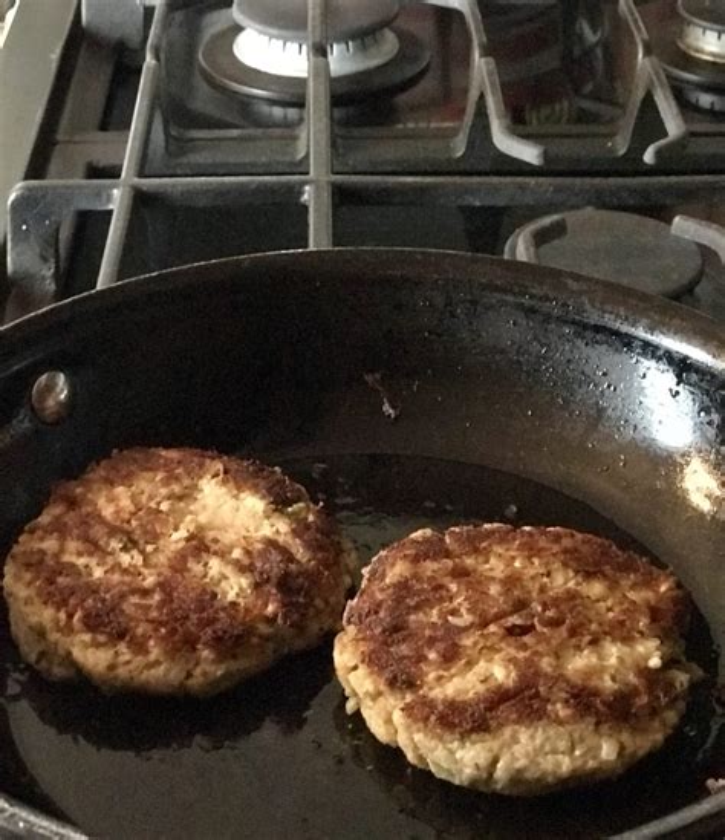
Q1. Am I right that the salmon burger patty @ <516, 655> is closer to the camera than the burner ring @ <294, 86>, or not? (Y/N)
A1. Y

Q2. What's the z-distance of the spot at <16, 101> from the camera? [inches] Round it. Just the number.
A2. 28

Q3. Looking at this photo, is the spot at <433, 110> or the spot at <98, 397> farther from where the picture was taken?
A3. spot at <433, 110>

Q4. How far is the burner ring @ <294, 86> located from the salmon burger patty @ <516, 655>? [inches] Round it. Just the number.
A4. 12

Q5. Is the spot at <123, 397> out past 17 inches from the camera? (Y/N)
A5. Y

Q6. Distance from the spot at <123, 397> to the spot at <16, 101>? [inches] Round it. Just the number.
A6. 7

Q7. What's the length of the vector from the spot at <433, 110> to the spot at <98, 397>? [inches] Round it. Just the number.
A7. 9

